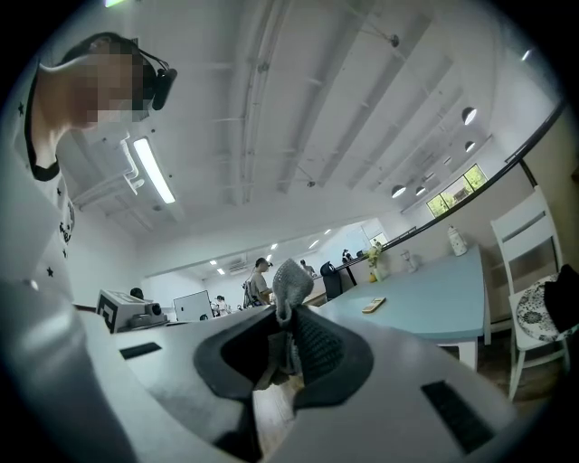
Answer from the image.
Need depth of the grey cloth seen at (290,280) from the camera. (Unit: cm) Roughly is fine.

Close to 10 centimetres.

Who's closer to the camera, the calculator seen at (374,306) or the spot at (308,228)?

Should be the calculator seen at (374,306).

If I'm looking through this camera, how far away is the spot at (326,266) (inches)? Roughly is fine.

That's 68 inches.

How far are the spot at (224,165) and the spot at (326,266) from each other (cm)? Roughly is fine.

They're about 254 centimetres apart.

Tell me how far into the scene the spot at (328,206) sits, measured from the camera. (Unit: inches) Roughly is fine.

Approximately 163 inches.

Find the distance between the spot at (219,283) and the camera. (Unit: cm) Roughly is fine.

About 539 centimetres.

